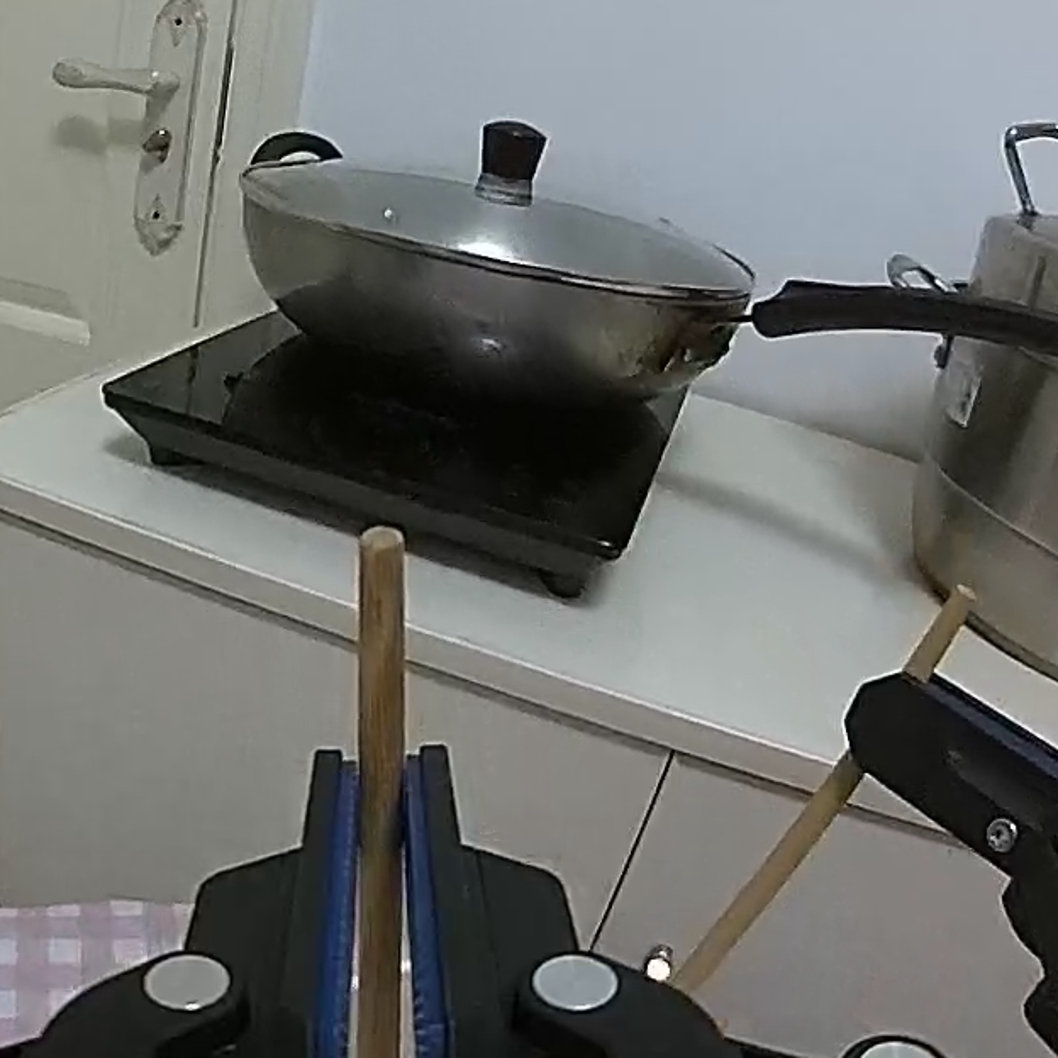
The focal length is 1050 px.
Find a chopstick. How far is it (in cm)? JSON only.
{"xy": [743, 906], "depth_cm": 18.0}
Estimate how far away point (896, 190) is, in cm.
73.7
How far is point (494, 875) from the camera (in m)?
0.097
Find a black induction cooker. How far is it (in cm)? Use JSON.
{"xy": [517, 485], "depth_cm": 51.2}
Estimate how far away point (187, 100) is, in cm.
92.7
